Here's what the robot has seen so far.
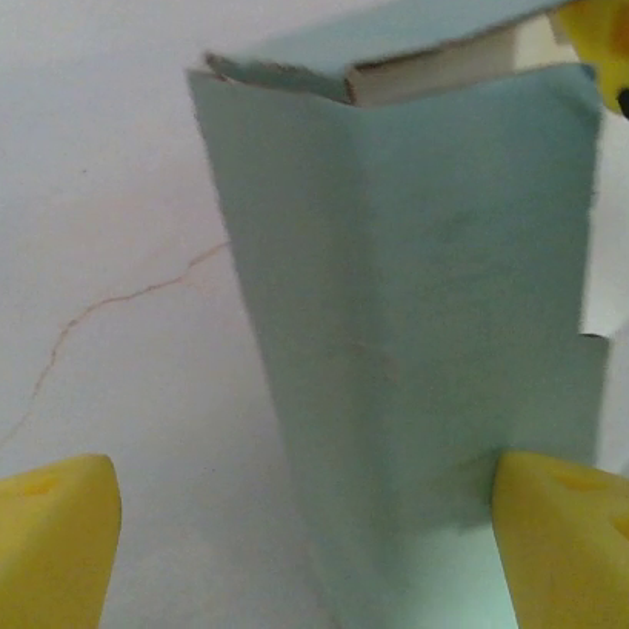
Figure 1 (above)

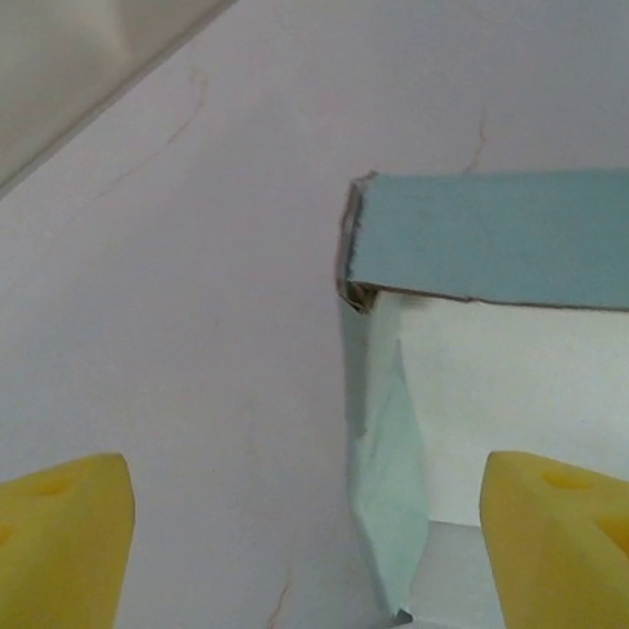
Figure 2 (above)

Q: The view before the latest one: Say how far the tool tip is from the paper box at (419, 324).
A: approx. 1.3 inches
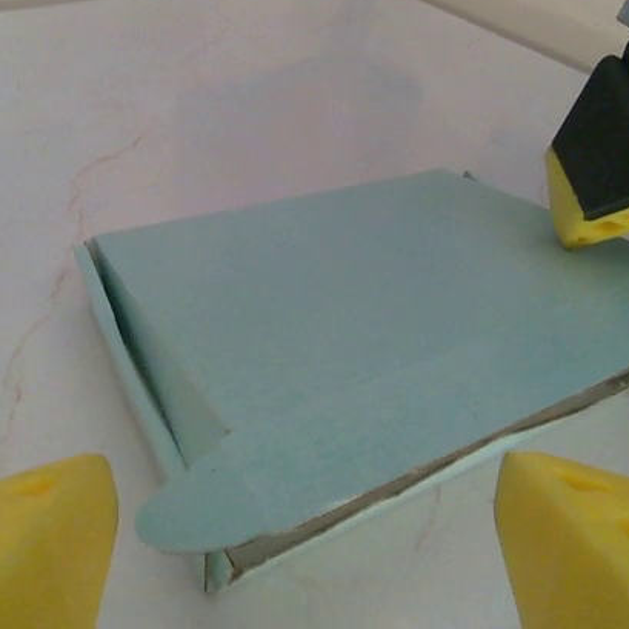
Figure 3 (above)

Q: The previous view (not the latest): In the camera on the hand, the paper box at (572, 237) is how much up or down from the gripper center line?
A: 1.3 inches up
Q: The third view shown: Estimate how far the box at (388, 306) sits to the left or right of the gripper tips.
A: 1.1 inches right
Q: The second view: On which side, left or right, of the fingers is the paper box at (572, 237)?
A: right
